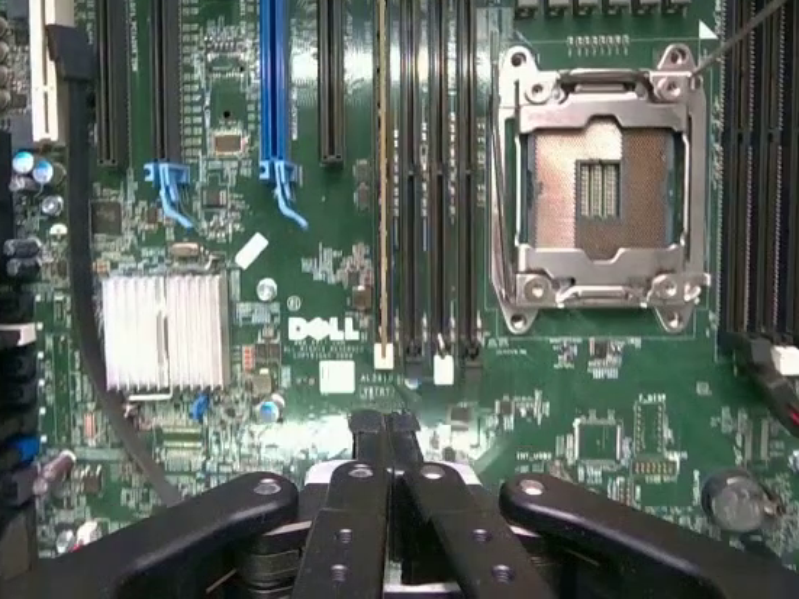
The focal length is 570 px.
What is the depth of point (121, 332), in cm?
20.8
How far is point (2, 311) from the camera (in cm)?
21.4
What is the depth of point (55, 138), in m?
0.20
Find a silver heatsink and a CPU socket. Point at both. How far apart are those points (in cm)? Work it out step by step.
Silver heatsink: pixel (167, 337), depth: about 21.0 cm
CPU socket: pixel (599, 150), depth: about 20.3 cm
Offset across the image: about 17.1 cm
Depth offset = 21.0 - 20.3 = 0.7 cm
Straight-line distance = sqrt(offset across the image^2 + depth offset^2) = sqrt(17.1^2 + 0.7^2) = 17.1 cm
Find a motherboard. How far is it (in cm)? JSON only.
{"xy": [412, 170], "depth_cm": 20.7}
